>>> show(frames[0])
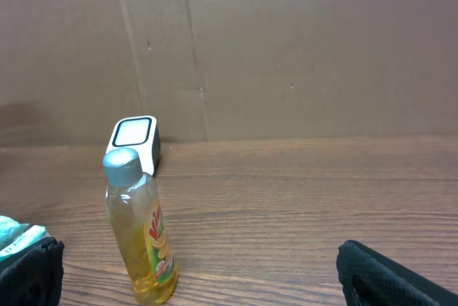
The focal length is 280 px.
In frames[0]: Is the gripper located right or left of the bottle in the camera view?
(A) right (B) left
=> A
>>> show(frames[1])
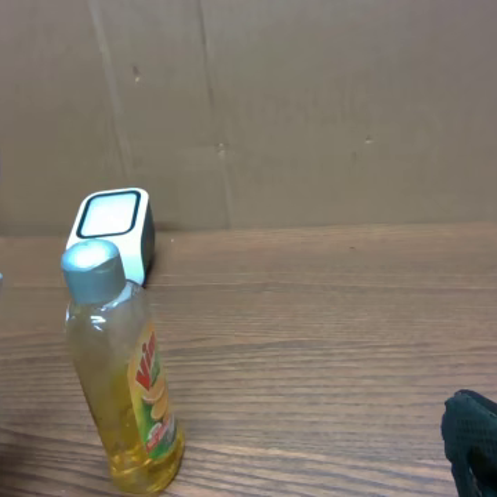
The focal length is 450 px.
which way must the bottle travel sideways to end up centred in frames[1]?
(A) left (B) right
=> B
